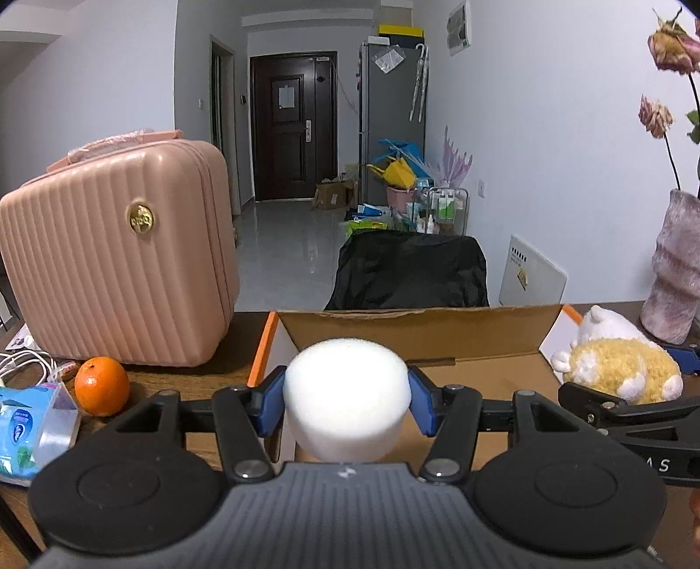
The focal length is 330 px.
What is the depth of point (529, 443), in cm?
6.2
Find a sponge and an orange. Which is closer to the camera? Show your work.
Sponge: at (348, 396), depth ≈ 11.7 cm
Orange: at (102, 385), depth ≈ 23.8 cm
Compare the depths: 11.7 < 23.8
Closer to the camera: sponge
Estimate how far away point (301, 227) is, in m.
3.378
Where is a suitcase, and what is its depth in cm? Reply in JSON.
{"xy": [118, 267], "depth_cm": 25.2}
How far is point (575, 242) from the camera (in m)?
0.886
